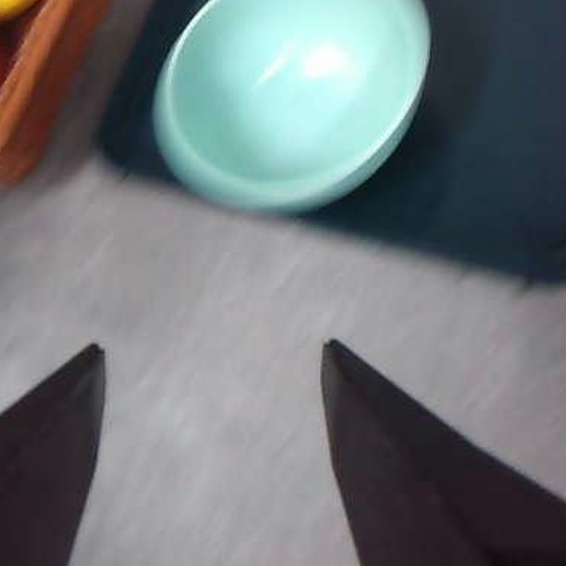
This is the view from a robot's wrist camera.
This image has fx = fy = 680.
What's the z-distance of the dark tray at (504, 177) from the camera (m)? Round it. Leave out the unit.
0.31
In the approach direction, what's the distance between the fingertips and the teal bowl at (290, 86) (m)? Round it. Leave out the unit.
0.26
Looking at the image, is the teal bowl situated on the gripper's left or right?
right
To get my fingers lined up with the dark tray, which way and how far do I move sideways (m)? Round it. Leave out the unit. Positive means right.
0.13
